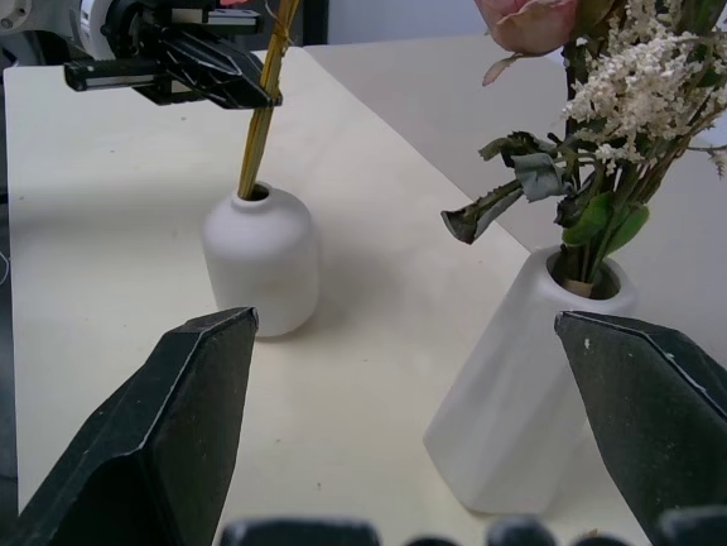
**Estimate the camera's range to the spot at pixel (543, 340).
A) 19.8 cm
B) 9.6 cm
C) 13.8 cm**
A

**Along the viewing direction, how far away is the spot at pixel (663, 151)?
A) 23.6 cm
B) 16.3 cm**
B

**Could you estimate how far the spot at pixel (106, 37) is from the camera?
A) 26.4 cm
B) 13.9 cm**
A

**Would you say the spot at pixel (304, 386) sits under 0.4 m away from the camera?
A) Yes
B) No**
A

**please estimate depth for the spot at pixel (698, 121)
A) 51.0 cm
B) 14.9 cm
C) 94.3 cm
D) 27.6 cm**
B

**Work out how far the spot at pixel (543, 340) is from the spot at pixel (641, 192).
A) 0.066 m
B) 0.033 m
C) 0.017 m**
A

